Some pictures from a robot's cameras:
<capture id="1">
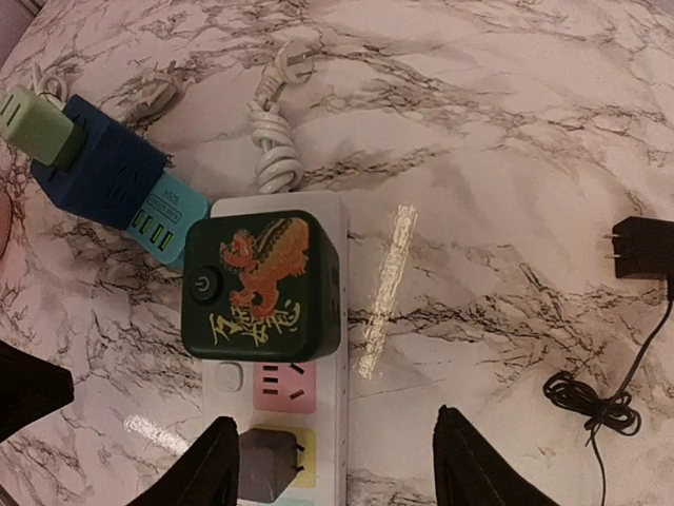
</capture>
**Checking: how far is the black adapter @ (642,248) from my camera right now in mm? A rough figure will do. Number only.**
160

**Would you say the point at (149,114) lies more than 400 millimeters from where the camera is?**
No

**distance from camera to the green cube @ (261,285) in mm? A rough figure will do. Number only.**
129

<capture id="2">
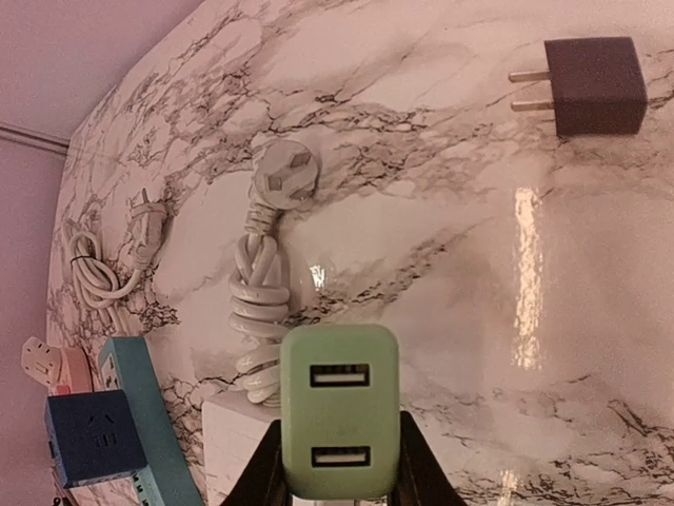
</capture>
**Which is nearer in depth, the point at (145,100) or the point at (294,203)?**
point at (294,203)

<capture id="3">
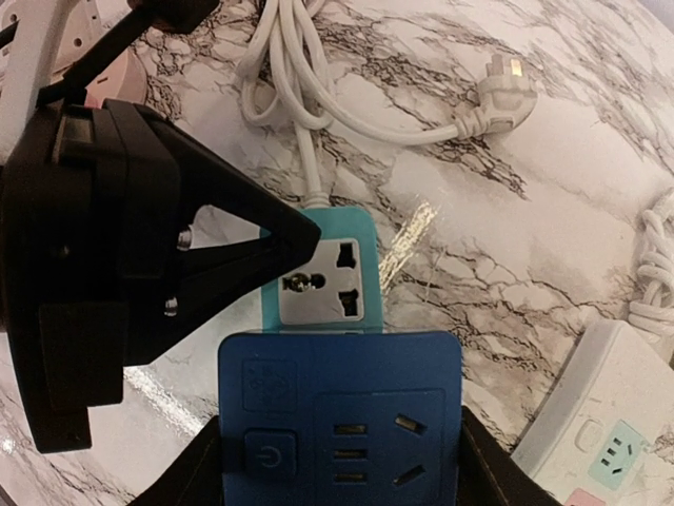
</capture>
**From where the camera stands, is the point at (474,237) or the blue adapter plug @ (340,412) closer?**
blue adapter plug @ (340,412)

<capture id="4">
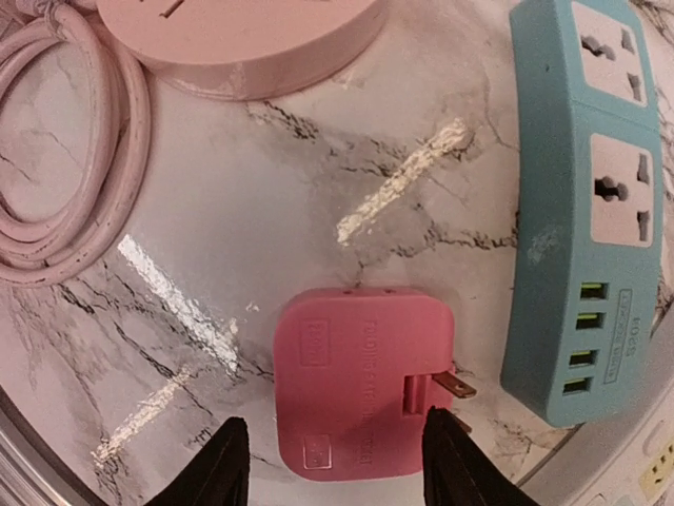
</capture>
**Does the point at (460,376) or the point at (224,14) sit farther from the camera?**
point at (460,376)

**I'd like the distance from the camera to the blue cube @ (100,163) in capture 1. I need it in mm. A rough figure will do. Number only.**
173

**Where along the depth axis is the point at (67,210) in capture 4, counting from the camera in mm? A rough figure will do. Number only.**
108

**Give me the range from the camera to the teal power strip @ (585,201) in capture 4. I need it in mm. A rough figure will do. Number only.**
88

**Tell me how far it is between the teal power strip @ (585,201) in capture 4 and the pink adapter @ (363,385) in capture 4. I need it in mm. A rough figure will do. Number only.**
86

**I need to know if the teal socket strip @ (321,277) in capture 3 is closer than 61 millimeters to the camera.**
No

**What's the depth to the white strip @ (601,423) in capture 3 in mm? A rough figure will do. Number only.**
134

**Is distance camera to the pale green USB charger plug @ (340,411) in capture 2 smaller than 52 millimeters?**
No

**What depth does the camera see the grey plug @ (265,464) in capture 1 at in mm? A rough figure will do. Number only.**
137

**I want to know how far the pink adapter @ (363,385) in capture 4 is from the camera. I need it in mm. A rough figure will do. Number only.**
102

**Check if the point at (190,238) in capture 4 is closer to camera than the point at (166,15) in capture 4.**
No

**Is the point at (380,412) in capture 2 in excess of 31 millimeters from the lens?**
Yes

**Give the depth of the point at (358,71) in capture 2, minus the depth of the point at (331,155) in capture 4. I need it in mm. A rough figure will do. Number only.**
62

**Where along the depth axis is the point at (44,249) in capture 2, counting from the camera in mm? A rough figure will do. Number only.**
628

